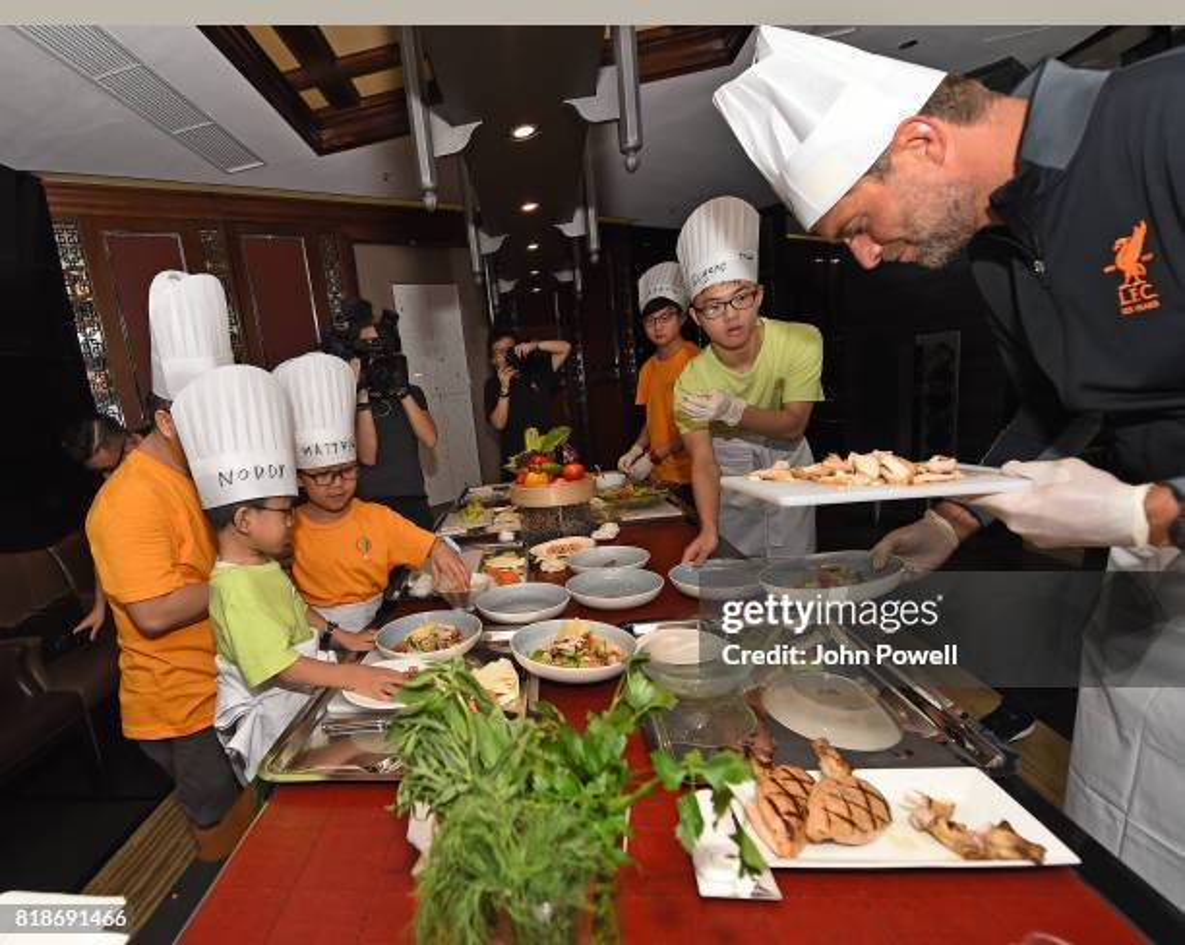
In the comparison between the white plate near <914, 841> and the child wearing chef hat near <169, 568>, the closer to the camera is the white plate.
The object referred to as the white plate near <914, 841> is roughly 13.3 inches long.
The person holding camera near <388, 415> lies at roughly 110.7 inches from the camera.
At full length, the plate of sliced meat near <889, 820> measures close to 14.2 inches.
Between the stainless steel tray near <351, 736> and the plate of sliced meat near <889, 820>, the greater distance from the camera belongs to the stainless steel tray.
